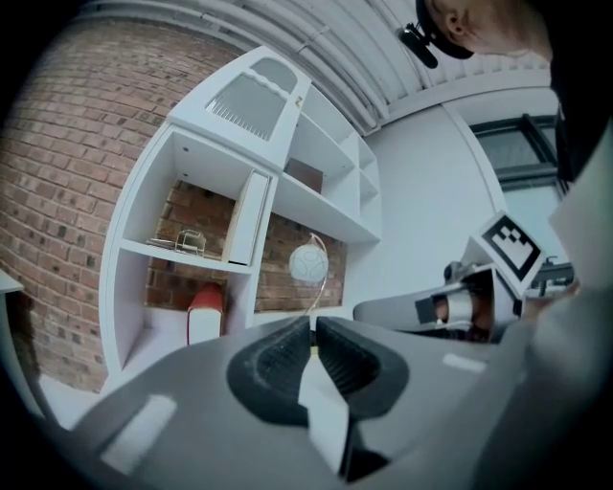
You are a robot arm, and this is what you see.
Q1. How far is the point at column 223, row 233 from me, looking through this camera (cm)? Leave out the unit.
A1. 52

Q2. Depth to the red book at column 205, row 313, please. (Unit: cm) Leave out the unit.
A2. 18

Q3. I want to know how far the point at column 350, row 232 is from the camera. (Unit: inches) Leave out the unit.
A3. 29

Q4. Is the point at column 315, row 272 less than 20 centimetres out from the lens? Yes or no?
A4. no

